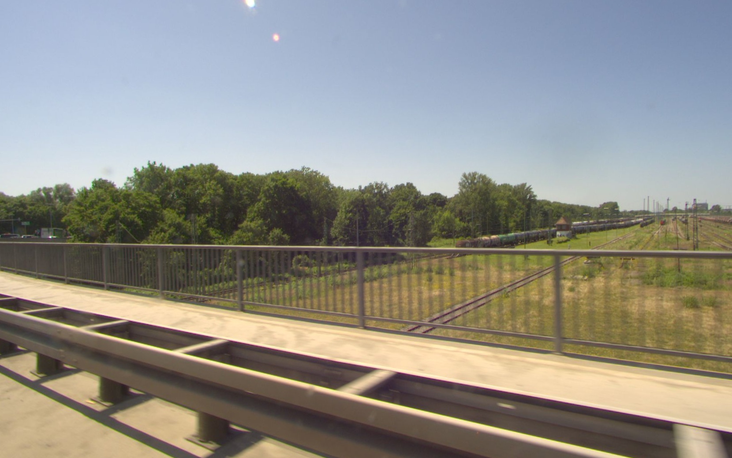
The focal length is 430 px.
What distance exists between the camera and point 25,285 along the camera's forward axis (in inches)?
432

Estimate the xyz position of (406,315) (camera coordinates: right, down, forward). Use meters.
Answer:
(4.25, 8.62, 44.64)

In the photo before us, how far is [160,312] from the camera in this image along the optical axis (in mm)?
7011

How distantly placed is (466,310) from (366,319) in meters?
12.7

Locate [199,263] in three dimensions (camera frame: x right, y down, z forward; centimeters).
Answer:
(-287, 57, 751)

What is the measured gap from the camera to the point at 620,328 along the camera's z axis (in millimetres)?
37039

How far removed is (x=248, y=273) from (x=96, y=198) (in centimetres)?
8791

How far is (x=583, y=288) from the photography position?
190ft

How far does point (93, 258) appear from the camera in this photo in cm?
1011

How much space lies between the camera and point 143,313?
6.99 metres

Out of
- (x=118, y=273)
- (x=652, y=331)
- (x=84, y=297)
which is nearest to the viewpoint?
(x=84, y=297)

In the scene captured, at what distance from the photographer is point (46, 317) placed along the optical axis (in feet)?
14.6

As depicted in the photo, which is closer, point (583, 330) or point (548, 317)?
point (583, 330)

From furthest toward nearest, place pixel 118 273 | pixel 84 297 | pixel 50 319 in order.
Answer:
pixel 118 273, pixel 84 297, pixel 50 319

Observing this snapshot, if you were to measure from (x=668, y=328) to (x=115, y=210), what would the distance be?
81575mm

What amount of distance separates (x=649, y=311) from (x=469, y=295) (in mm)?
19901

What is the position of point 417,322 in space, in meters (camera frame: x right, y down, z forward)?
(5.16, 8.91, 42.83)

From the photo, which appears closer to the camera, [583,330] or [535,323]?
[583,330]

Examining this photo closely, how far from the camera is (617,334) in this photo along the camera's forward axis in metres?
35.1

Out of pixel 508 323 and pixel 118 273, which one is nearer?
pixel 118 273

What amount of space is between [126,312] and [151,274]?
138 cm

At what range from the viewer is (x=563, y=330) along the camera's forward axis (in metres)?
37.3

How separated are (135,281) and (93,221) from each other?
77.1 metres
